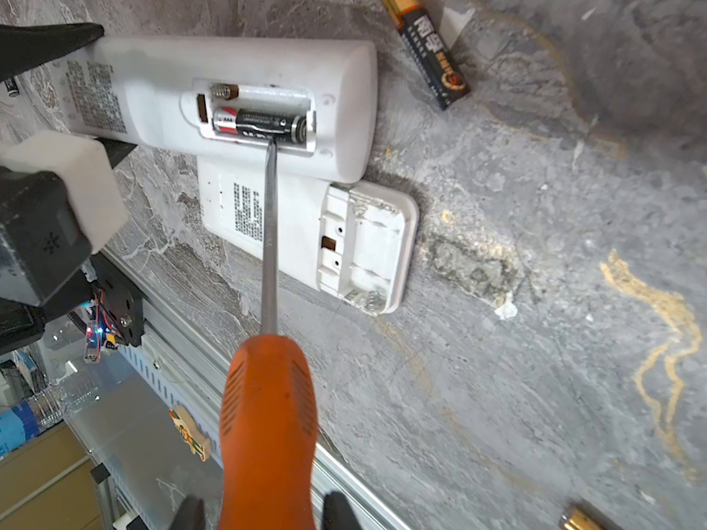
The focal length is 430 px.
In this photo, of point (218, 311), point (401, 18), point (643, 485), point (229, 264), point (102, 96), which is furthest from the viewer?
point (218, 311)

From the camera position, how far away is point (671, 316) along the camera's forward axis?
5.93 inches

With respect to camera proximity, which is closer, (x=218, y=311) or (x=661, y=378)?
(x=661, y=378)

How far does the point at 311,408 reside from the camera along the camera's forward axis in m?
0.089

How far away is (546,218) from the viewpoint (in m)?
0.159

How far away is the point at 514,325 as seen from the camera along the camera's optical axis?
0.177 metres

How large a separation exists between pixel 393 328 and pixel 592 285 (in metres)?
0.080

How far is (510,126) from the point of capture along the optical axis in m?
0.155

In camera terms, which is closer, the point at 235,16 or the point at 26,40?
the point at 26,40

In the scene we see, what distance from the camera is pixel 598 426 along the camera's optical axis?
0.569 feet

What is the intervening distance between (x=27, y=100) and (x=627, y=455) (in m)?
0.512

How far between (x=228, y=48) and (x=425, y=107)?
3.24 inches

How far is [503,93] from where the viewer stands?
152 mm

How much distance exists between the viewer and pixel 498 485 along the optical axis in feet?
0.681

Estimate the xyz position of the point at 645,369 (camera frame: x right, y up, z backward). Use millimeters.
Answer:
(89, -32, -159)

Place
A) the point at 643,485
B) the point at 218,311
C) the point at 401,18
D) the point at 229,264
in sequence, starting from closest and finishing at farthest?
the point at 401,18
the point at 643,485
the point at 229,264
the point at 218,311

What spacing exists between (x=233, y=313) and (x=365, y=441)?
11.5cm

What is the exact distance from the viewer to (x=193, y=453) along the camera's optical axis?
406 millimetres

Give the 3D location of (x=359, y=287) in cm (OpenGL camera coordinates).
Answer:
(0.0, -1.0, -19.7)

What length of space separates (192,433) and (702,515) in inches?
13.44

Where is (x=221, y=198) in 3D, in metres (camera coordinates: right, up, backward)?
(-0.073, 0.034, -0.222)

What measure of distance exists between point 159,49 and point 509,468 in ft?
0.758

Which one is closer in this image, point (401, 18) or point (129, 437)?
point (401, 18)
